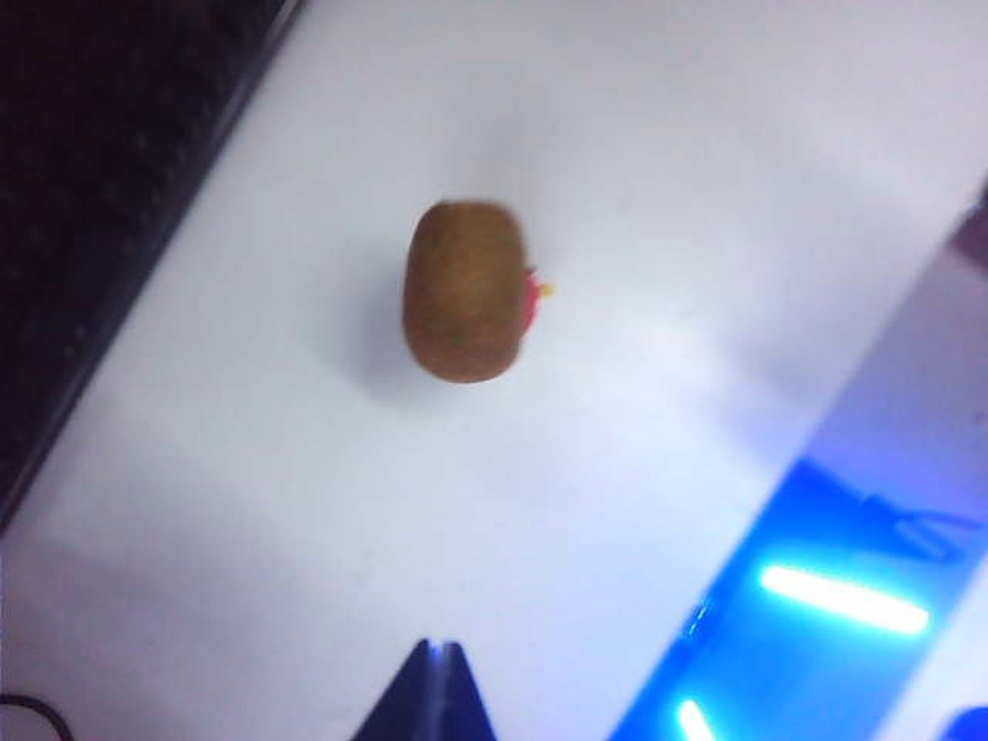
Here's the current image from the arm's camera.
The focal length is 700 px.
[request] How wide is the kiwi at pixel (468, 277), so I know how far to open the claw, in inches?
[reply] Maybe 1.8 inches.
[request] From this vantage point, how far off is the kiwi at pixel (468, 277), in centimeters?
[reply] Around 24.9 centimeters.
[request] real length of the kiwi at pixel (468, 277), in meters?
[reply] I'd guess 0.067 meters.
